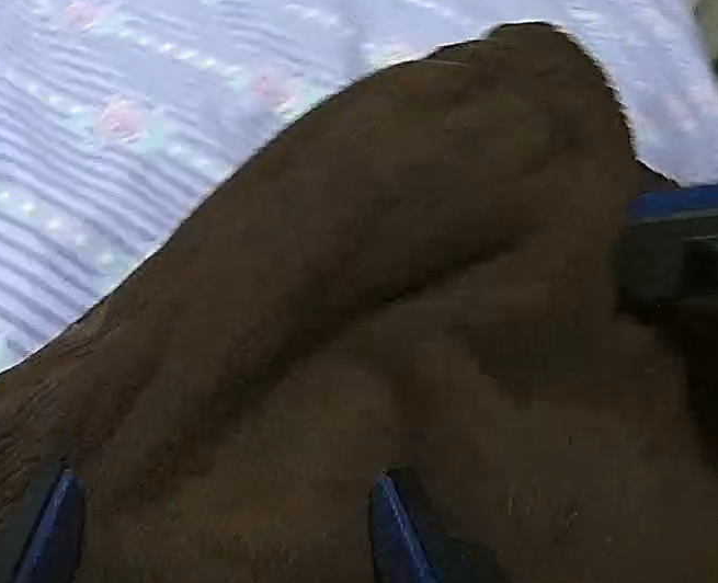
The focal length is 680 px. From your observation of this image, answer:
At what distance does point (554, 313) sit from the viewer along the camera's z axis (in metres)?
0.166

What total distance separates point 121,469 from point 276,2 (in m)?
0.234

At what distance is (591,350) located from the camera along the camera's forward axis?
170 millimetres

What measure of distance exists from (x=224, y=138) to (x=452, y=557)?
174 mm

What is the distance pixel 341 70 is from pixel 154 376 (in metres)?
0.178

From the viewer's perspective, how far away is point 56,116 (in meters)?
0.211

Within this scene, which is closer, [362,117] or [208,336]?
[208,336]

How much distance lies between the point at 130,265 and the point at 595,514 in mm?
144

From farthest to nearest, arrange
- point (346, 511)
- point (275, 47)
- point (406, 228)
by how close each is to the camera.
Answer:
point (275, 47)
point (406, 228)
point (346, 511)

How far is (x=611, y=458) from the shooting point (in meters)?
0.159

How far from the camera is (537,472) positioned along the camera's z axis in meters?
0.148

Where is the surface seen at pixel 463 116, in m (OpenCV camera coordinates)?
(0.030, -0.047, 0.179)

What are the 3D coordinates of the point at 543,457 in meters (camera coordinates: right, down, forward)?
(0.044, 0.038, 0.150)

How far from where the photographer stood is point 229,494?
0.125 m

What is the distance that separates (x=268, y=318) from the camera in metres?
0.143

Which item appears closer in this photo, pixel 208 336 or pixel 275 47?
pixel 208 336

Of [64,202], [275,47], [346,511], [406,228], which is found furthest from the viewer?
[275,47]

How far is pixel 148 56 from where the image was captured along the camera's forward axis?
0.241m

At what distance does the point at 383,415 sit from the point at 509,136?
0.086 m

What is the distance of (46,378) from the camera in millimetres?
130

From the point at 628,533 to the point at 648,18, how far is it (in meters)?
0.396

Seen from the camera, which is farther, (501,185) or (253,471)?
(501,185)

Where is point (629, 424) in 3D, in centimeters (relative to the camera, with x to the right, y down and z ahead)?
(7.4, 3.4, 16.8)
